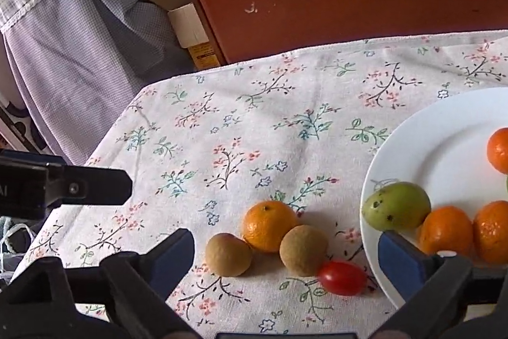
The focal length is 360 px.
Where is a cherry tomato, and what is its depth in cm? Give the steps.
Pixel: (342, 277)
Edge pixels: (339, 295), (346, 261)
Span in the image = sqrt((346 - 339)^2 + (295 - 261)^2) = 35 px
Real span ≈ 1.8 cm
Depth = focal length * real span / span in the image = 360 * 1.8 / 35 = 18.5 cm
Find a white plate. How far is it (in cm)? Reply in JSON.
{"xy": [435, 135], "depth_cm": 23.8}
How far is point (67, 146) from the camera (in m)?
0.619
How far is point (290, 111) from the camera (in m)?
0.327
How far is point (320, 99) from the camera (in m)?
0.327
